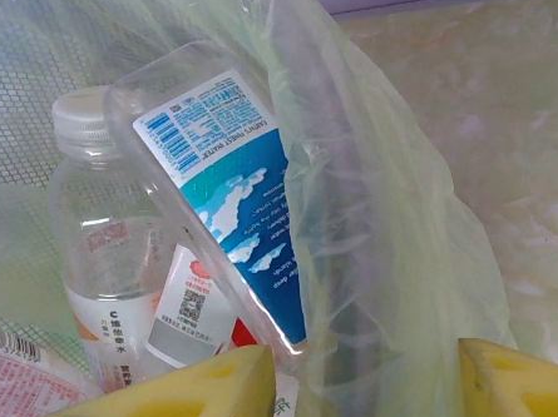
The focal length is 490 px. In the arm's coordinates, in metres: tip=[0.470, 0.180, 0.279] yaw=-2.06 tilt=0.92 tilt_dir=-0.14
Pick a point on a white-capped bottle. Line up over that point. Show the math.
White-capped bottle: at (114, 236)
Spot straight below the gripper: (362, 364)
Gap right in the image ~ -0.150 m
Gap up in the image ~ 0.063 m
Image right, in the arm's axes = (cos(yaw), sin(yaw)) = (cos(-2.06), sin(-2.06)) = (-0.470, -0.883)
Image up, in the arm's axes = (-sin(yaw), cos(yaw)) = (0.883, -0.470)
Move = gap right * image right + gap up * image up = -0.150 * (-0.470, -0.883) + 0.063 * (0.883, -0.470) = (0.126, 0.103) m
New position = tip + move = (0.470, 0.180) + (0.126, 0.103) = (0.596, 0.283) m
Length of the move = sqrt(0.126**2 + 0.103**2) = 0.163 m
Lined up already (within 0.02 m)? 0.163 >= 0.02, so no
